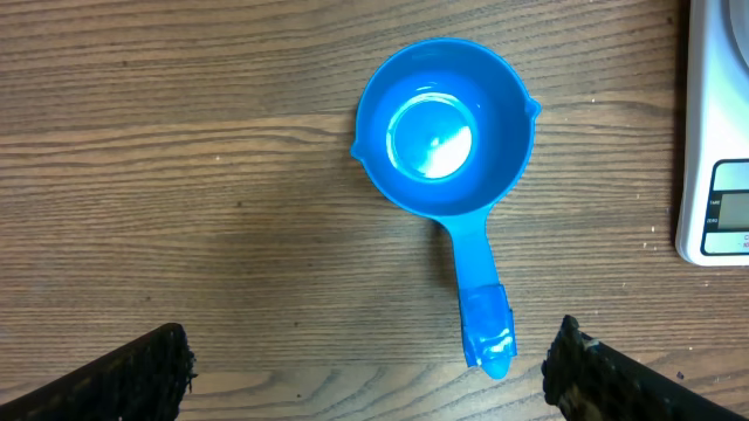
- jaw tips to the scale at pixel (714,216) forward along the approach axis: 12 centimeters.
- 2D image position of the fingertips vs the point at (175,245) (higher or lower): Lower.
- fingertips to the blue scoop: Right by 4 centimeters / up by 3 centimeters / forward by 16 centimeters.
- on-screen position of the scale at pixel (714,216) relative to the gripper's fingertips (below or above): Above.
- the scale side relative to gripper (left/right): Right.
